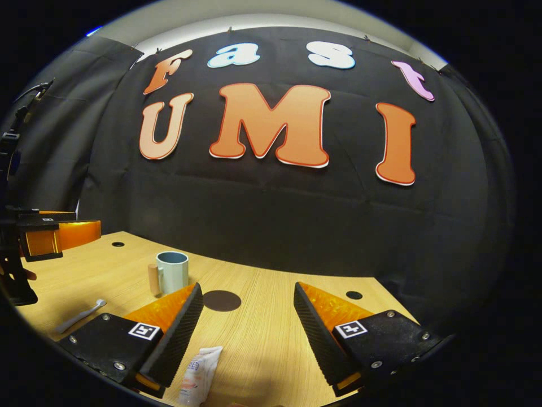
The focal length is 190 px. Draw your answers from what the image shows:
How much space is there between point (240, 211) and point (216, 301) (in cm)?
30.1

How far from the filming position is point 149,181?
58.4cm

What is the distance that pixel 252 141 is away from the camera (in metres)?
0.498

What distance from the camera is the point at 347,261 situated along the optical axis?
51.5 centimetres

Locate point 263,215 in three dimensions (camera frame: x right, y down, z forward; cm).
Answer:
(-2.0, 3.8, 52.8)

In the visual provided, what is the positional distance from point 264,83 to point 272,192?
0.412 meters

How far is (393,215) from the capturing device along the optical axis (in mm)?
459

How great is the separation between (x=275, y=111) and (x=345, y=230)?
1.450ft

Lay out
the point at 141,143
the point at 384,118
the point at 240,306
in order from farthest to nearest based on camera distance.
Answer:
1. the point at 141,143
2. the point at 384,118
3. the point at 240,306

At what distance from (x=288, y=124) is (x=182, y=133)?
0.366 metres

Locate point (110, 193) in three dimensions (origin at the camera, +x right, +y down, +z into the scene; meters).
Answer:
(-0.713, -0.059, 0.579)

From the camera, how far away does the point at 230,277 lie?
1.491 feet

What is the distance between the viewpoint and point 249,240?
0.549 meters

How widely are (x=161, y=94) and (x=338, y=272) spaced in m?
1.053

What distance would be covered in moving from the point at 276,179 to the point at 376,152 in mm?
311

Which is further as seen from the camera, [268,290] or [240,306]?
[268,290]

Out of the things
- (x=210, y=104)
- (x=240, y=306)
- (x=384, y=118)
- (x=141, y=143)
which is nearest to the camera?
(x=240, y=306)

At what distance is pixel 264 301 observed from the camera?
360 mm

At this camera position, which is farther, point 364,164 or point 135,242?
point 135,242

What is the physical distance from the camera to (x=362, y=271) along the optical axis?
0.512 metres

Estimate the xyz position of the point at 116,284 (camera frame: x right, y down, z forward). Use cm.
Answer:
(-35.4, 21.8, 26.4)

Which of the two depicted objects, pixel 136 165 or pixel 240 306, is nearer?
pixel 240 306

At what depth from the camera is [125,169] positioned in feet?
1.992
